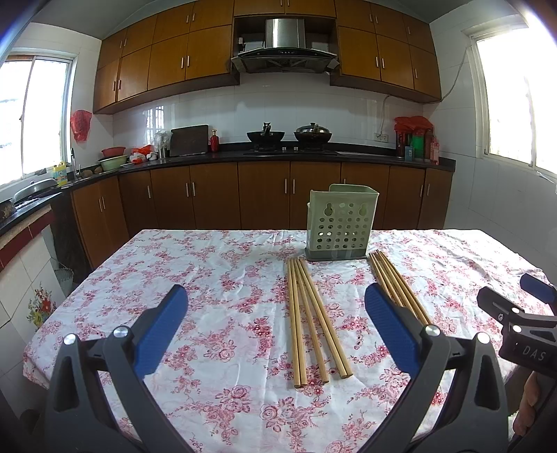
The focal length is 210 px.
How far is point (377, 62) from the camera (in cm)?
129.7
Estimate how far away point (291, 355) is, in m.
0.218
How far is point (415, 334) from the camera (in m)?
0.066
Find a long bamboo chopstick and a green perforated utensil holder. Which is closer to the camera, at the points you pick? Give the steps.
Long bamboo chopstick: at (323, 373), depth ≈ 18.8 cm
Green perforated utensil holder: at (341, 214), depth ≈ 38.4 cm
Depths: 18.8 < 38.4
Closer to the camera: long bamboo chopstick
